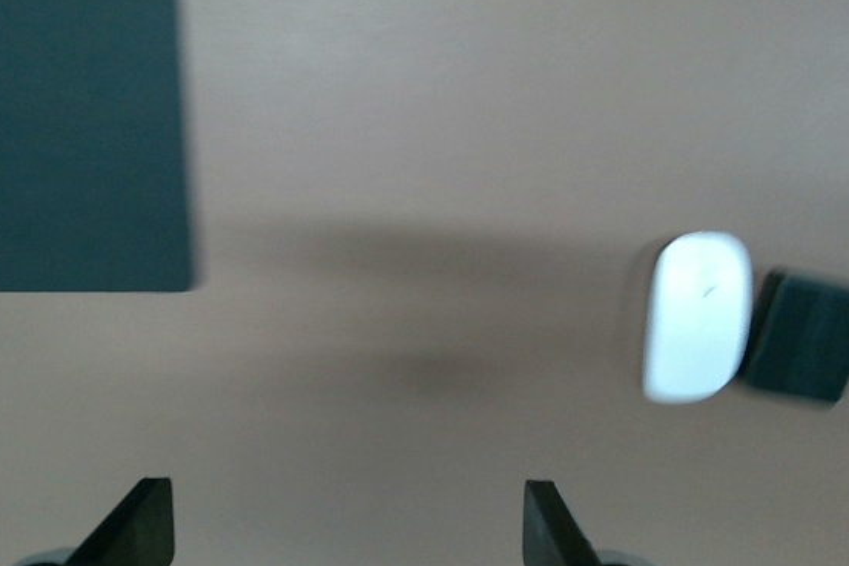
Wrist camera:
The phone: left or right of the hand?
[A] right
[B] left
Answer: [A]
how far to the mouse from the fingertips
[A] 30 centimeters
[B] 12 centimeters
[C] 7 centimeters
[D] 19 centimeters
Answer: [A]
The phone: still ahead of the fingertips after they advance 40 centimeters in the direction they face?
[A] Yes
[B] No
Answer: [B]
